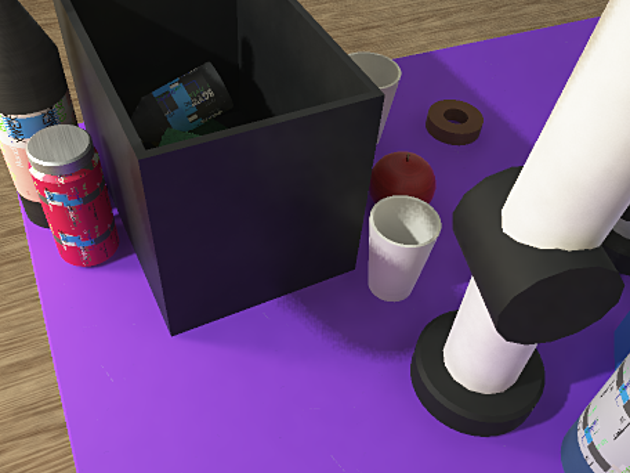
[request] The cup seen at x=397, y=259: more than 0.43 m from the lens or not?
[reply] Yes.
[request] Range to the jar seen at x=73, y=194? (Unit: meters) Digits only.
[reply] 0.578
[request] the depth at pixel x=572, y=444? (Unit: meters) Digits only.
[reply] 0.529
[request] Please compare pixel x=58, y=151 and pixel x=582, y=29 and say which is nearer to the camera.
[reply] pixel x=58, y=151
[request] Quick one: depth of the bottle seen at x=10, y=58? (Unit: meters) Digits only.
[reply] 0.544
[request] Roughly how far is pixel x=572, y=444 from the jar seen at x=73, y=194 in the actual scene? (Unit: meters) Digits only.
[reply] 0.479
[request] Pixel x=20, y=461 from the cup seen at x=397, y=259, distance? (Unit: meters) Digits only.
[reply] 1.210
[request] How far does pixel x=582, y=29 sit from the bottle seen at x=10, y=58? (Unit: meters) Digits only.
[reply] 0.869
